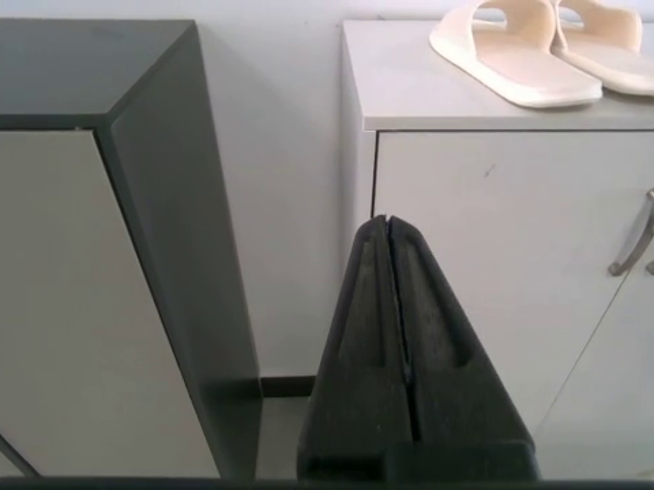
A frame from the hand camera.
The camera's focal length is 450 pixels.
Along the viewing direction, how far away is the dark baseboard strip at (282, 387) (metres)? 1.027 metres
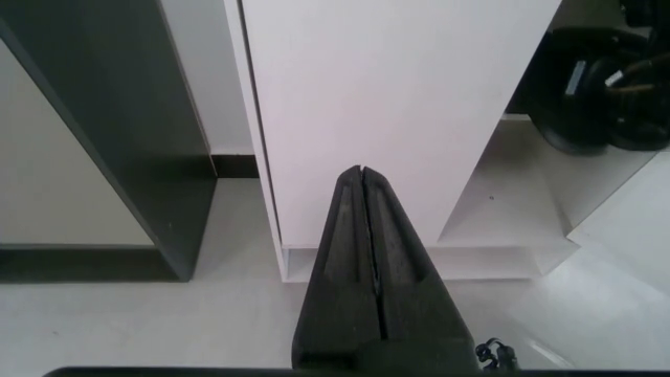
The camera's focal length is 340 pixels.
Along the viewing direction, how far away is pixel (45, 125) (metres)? 0.364 metres
